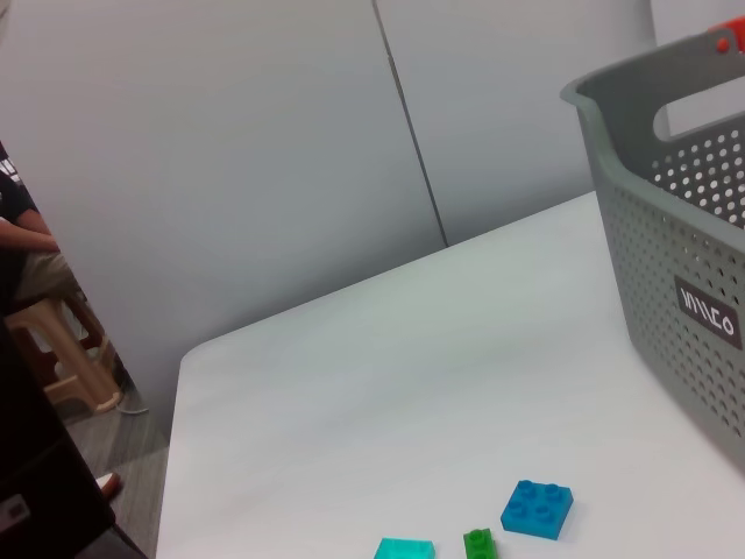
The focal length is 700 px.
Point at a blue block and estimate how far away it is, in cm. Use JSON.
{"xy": [537, 511], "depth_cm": 39.6}
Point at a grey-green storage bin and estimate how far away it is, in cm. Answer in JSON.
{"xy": [643, 183], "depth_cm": 37.3}
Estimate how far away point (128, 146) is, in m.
0.712
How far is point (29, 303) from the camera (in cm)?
197.1
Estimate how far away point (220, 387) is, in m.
0.666
